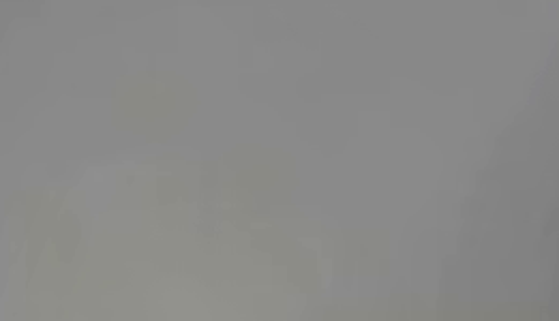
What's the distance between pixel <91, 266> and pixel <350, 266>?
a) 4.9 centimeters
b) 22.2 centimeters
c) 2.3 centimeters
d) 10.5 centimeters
b)
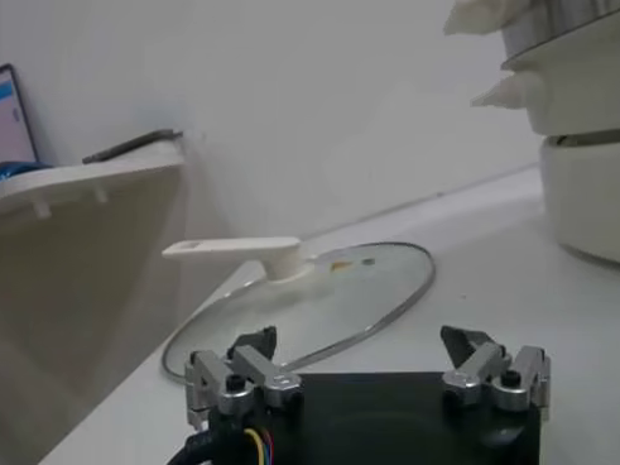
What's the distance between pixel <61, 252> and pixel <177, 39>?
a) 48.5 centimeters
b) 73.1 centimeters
a)
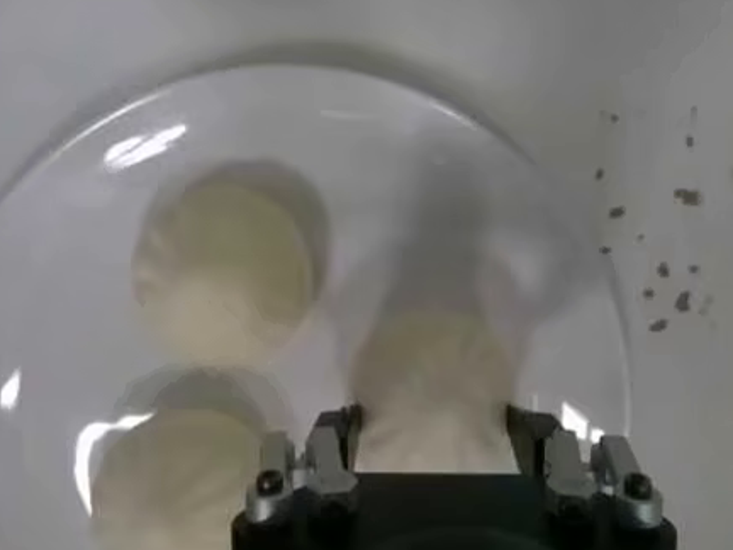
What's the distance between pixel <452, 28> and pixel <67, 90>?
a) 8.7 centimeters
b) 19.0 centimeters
b)
